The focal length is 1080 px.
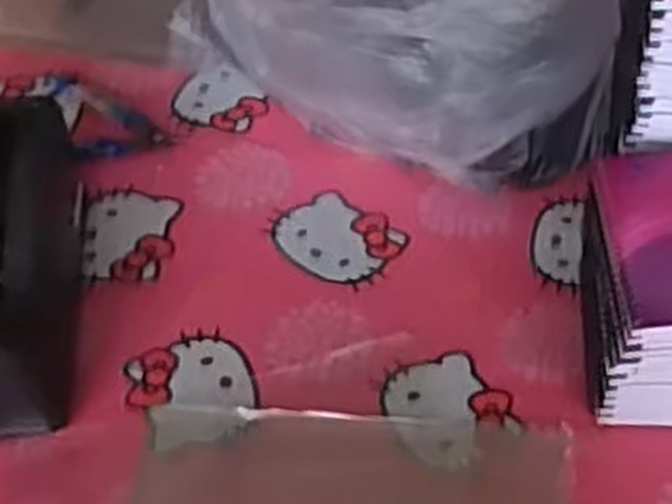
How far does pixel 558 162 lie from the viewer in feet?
2.547

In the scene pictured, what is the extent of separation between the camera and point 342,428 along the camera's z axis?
0.667 metres

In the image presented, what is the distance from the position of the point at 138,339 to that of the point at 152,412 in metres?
0.058

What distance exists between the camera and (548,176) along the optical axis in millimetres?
773

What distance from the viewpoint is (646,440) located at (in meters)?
0.641

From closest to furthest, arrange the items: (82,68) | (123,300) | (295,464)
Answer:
(295,464), (123,300), (82,68)

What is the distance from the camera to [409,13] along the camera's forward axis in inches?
26.56

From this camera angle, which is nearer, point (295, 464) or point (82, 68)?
point (295, 464)

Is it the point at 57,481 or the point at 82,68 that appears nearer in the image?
the point at 57,481

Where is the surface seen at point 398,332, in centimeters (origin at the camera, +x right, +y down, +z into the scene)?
(4.2, 5.2, 70.7)

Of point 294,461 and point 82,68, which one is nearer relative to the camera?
point 294,461

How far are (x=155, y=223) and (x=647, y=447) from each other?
14.72 inches

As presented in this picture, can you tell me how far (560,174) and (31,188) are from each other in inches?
14.02

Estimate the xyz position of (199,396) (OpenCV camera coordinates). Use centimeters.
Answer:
(-8.1, 8.9, 68.9)

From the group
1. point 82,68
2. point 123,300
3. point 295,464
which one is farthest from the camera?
point 82,68

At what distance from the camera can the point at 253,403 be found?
685 millimetres

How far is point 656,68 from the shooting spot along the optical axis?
0.610 meters

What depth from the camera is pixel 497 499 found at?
627 mm

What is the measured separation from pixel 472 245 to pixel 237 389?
0.190 m

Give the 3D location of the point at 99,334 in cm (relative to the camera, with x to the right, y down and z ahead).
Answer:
(-14.7, 5.3, 72.2)

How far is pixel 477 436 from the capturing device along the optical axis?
65.5 cm

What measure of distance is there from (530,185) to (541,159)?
2.1 centimetres

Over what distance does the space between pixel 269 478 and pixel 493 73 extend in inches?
11.46
